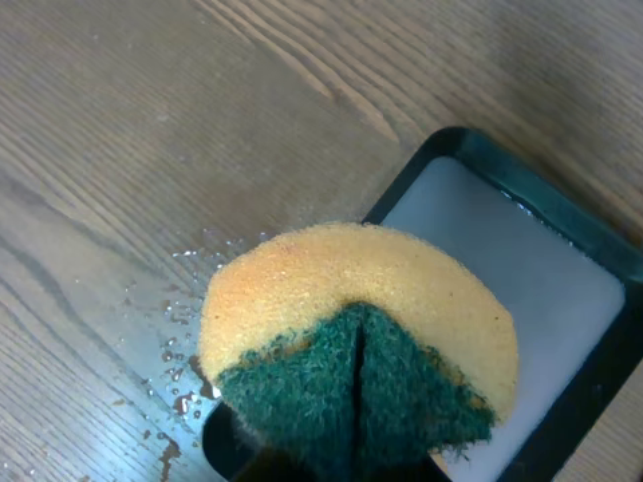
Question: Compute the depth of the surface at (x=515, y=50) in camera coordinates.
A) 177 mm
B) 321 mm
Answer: B)

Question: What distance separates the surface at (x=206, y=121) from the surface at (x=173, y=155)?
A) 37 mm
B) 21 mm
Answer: A)

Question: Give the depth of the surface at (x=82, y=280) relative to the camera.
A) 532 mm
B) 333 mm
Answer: B)

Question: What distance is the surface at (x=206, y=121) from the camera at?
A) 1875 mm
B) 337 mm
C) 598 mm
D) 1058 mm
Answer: B)

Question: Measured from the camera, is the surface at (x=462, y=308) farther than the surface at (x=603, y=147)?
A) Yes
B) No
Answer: B)

